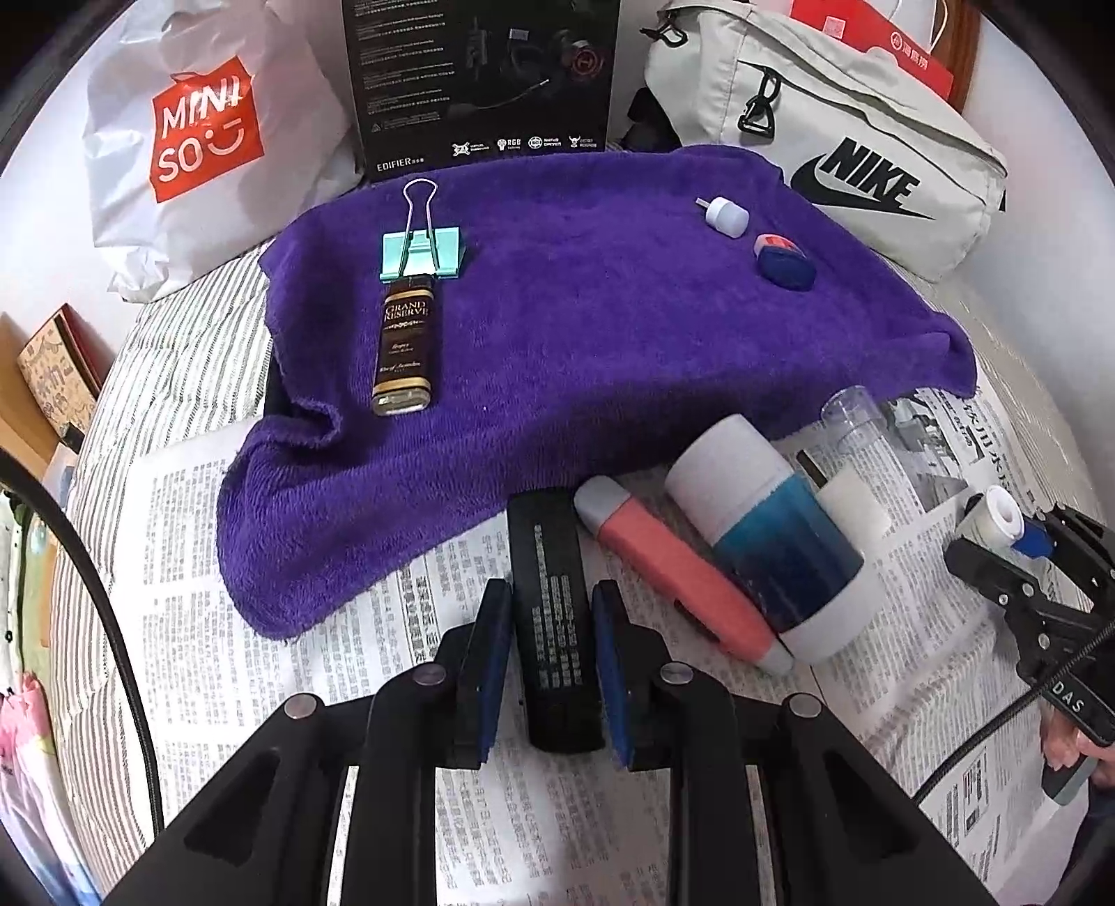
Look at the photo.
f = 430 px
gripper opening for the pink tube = 15 mm.
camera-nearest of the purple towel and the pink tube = The pink tube.
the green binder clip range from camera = 185 mm.
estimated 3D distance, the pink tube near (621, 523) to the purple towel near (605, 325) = 94 mm.
